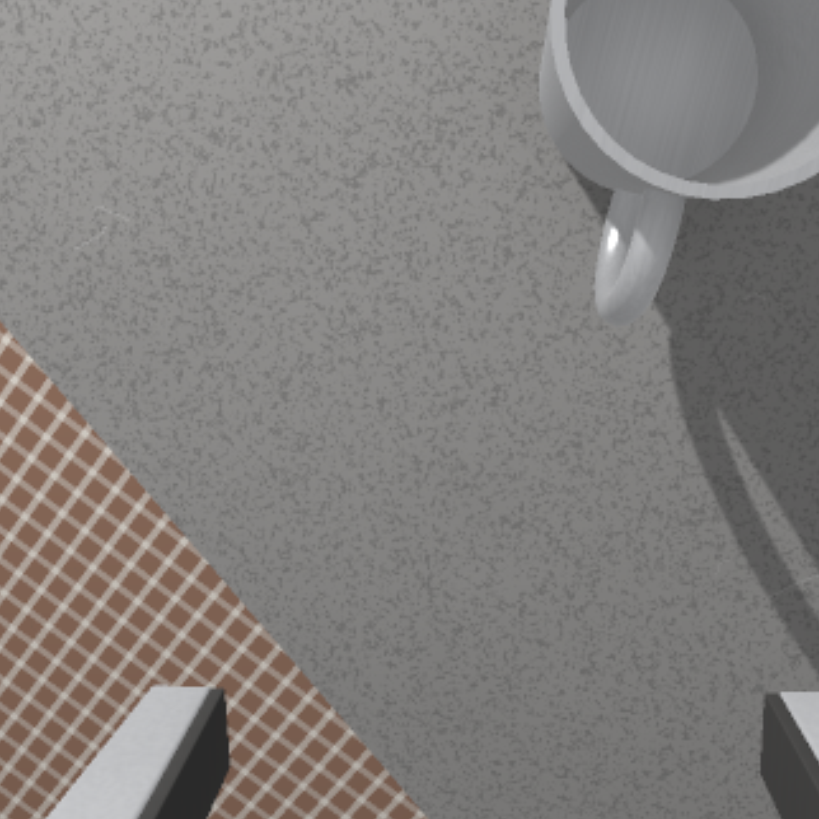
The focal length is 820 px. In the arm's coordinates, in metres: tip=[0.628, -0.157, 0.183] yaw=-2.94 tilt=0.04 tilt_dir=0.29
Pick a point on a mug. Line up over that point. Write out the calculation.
Mug: pixel (721, 36)
Going straight down, the gripper lands at: (510, 373)
Error right in the picture: about 0.067 m
Error up in the picture: about 0.113 m
Picture right, in the arm's axes = (cos(yaw), sin(yaw)) = (cos(-2.94), sin(-2.94)) = (-0.980, -0.200)
Picture up, in the arm's axes = (-sin(yaw), cos(yaw)) = (0.200, -0.980)
Move = error right * picture right + error up * picture up = 0.067 * (-0.980, -0.200) + 0.113 * (0.200, -0.980) = (-0.043, -0.124) m
Target = tip + move = (0.628, -0.157) + (-0.043, -0.124) = (0.585, -0.281) m
Distance to move = sqrt((-0.043)^2 + (-0.124)^2) = 0.131 m
Lined up before the move (within 0.02 m)? 0.131 >= 0.02, so no
